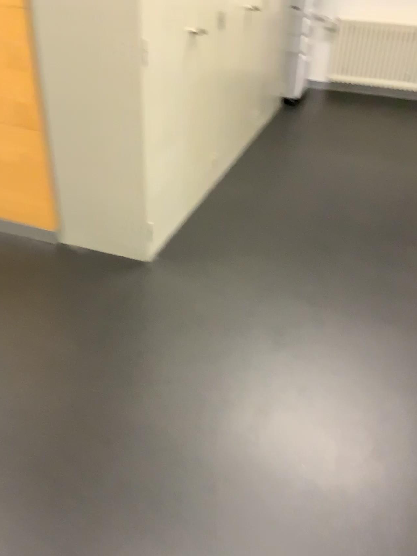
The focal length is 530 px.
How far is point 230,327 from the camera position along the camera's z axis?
2198mm

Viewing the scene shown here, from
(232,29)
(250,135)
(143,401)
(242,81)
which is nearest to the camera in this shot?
(143,401)

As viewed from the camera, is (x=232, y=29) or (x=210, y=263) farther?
(x=232, y=29)

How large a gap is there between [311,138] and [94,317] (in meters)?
2.78

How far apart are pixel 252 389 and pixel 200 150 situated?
142cm

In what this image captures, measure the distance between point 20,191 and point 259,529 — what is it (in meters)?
1.96

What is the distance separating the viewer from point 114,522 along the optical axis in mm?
1452

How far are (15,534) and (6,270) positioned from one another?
137 cm

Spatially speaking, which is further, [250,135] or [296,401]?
[250,135]

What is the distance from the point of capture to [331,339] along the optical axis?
2160 mm

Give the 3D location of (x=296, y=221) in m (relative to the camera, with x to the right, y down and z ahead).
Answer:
(0.51, -0.32, 3.04)

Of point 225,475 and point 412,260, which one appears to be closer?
point 225,475

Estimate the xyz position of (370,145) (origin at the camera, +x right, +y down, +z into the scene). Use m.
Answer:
(1.30, -1.06, 4.22)

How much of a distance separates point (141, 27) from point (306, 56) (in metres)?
3.28

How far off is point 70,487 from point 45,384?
0.45 meters

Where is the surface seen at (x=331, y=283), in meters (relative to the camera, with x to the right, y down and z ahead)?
(0.59, 0.03, 2.52)

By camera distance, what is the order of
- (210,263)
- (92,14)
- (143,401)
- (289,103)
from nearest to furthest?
(143,401) < (92,14) < (210,263) < (289,103)

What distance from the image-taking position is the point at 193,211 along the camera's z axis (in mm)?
3019

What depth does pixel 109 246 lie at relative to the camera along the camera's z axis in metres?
2.62

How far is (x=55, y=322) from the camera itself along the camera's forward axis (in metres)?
2.17

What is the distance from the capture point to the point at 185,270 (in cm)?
254

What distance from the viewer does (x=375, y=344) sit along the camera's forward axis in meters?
2.15

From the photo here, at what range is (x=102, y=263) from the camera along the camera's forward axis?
257 cm
